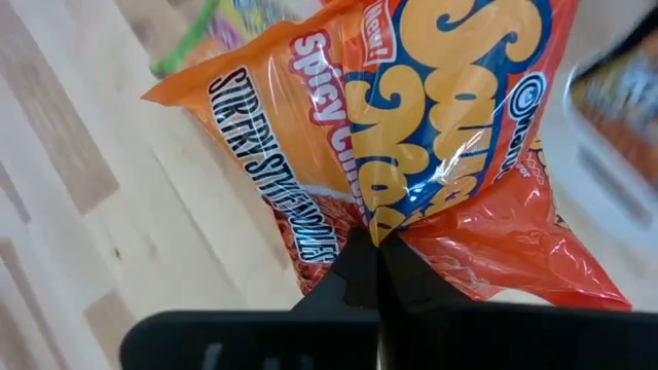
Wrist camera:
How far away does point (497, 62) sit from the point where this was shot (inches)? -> approx. 3.5 inches
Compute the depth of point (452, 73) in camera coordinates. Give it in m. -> approx. 0.089 metres
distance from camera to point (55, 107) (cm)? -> approx. 31.7 centimetres
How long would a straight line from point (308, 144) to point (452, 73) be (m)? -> approx. 0.044 metres
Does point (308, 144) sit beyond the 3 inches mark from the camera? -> yes
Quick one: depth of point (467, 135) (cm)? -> approx. 9.4 centimetres
